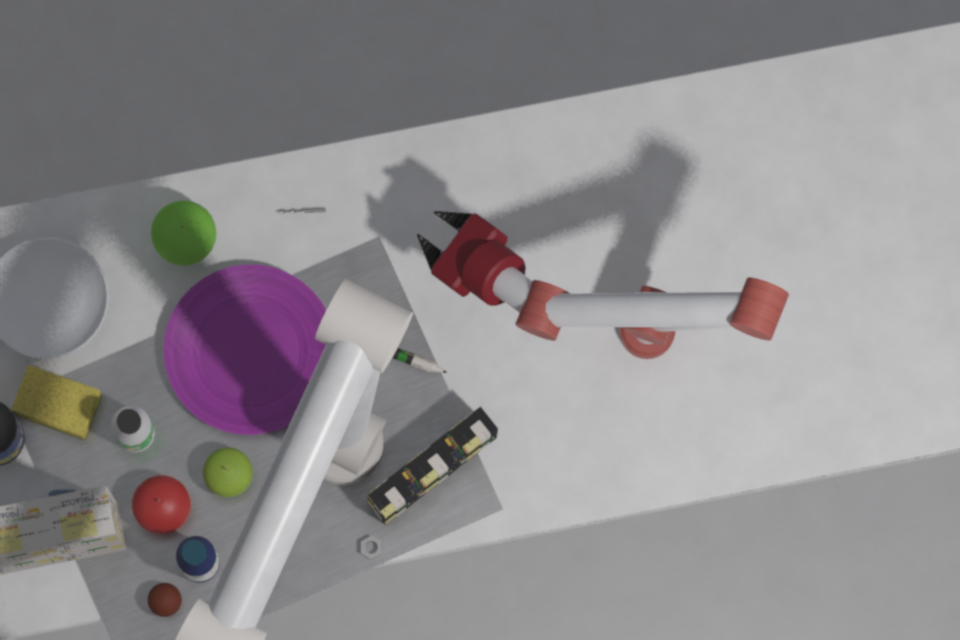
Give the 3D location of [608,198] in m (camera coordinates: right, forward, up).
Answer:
(0.163, 5.115, 0.154)

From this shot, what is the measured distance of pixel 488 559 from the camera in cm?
578.0

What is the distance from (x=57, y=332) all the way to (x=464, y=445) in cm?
54.2

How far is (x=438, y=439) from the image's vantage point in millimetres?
4967

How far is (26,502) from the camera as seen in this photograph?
484.9 cm

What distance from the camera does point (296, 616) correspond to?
5762 millimetres

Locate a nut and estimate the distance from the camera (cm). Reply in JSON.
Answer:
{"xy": [374, 554], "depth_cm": 502.2}

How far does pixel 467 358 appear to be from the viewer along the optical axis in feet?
16.66

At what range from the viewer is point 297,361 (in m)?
5.07

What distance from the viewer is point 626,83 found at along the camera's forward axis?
5894mm

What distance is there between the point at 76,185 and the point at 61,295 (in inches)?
31.38

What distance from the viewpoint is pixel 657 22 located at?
5.91 metres

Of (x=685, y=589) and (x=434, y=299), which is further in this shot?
(x=685, y=589)

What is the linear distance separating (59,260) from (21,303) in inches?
2.84

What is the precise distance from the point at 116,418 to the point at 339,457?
0.29 meters

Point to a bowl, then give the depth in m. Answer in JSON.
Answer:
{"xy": [51, 297], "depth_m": 5.079}

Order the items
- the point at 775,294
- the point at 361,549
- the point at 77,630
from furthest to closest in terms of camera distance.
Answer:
the point at 77,630
the point at 361,549
the point at 775,294

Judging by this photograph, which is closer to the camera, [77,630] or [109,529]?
[109,529]

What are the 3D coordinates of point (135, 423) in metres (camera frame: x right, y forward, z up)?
(-0.423, 4.939, -0.127)
